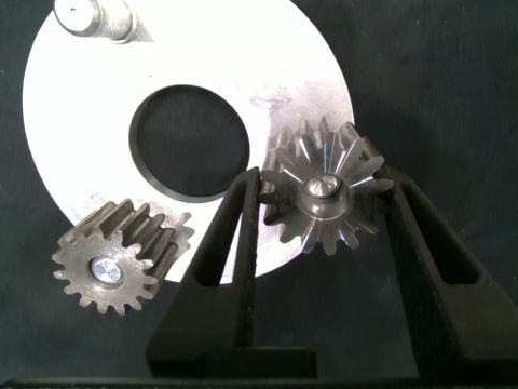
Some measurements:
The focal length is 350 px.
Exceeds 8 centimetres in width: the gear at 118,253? no
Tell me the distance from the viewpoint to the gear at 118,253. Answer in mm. roughly 132 millimetres
